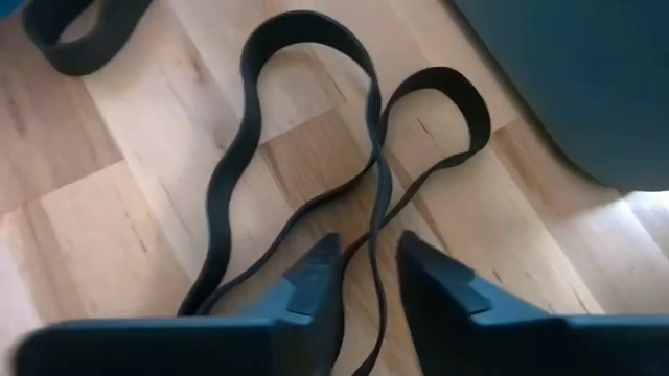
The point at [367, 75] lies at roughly 149 mm from the camera.
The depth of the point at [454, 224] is 140 mm.
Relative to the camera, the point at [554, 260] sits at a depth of 143 mm.
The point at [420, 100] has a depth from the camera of 152 mm.
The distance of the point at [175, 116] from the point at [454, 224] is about 120 mm.
